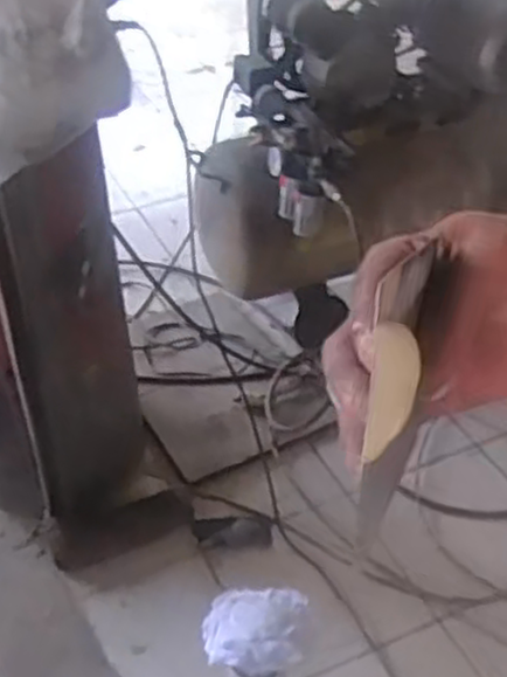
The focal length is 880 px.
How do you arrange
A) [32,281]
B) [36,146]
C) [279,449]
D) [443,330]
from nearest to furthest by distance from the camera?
[443,330], [36,146], [32,281], [279,449]

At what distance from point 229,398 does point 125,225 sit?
0.949 metres

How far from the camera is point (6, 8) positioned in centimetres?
101.6

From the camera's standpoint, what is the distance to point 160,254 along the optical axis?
2.612 metres

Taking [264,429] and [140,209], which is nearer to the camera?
[264,429]

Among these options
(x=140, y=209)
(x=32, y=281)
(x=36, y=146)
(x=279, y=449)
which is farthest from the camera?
(x=140, y=209)

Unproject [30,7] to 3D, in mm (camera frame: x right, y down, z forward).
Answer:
(-275, -408, 1064)

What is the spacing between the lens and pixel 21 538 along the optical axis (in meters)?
1.689

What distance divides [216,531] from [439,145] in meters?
0.944

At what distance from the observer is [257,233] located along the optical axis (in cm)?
192.7

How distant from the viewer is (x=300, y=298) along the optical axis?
2.133m

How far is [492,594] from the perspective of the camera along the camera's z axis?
1.552 meters

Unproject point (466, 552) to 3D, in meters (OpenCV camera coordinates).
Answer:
(0.390, 0.391, 1.627)

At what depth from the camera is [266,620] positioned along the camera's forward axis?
1245 millimetres

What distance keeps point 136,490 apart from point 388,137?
0.917 metres

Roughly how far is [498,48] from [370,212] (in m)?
0.431

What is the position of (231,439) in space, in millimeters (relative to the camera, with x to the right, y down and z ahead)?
(-46, 208, 1828)

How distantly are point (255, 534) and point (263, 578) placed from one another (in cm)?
8.0

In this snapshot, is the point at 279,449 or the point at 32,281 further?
the point at 279,449

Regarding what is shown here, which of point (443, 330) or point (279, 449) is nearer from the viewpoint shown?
point (443, 330)

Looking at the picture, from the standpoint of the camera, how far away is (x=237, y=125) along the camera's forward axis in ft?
6.489

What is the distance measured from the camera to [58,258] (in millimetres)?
1431

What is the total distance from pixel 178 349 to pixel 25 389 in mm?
611
